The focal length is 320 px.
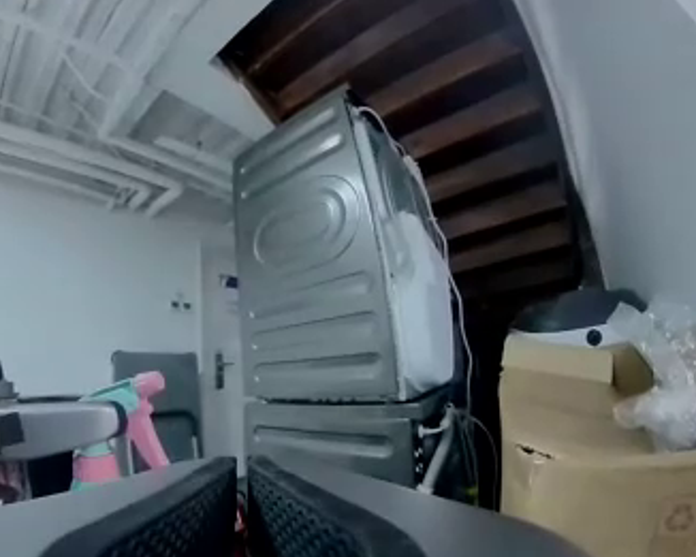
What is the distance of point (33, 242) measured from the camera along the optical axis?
1407mm

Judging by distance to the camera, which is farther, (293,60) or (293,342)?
(293,60)

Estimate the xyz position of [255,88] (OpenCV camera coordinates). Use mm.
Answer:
(-430, -992, 1486)

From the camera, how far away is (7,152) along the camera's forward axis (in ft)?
3.746

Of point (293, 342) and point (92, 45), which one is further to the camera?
point (92, 45)

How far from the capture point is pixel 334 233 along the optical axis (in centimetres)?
81.2

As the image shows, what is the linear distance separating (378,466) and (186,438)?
178.2cm

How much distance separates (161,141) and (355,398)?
1802 mm

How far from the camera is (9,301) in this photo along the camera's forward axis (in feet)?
3.984

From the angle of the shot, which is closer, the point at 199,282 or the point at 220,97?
the point at 220,97

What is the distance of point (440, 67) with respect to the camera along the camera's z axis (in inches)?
55.29

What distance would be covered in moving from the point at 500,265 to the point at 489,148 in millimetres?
773

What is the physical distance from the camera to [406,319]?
730 millimetres

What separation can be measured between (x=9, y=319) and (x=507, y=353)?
92.62 inches

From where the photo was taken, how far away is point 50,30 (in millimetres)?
868

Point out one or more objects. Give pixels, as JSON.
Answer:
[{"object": "bottle", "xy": [129, 400]}]

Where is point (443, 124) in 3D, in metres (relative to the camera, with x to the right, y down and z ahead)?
(0.508, -0.772, 1.611)

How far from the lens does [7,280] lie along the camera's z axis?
4.028 ft
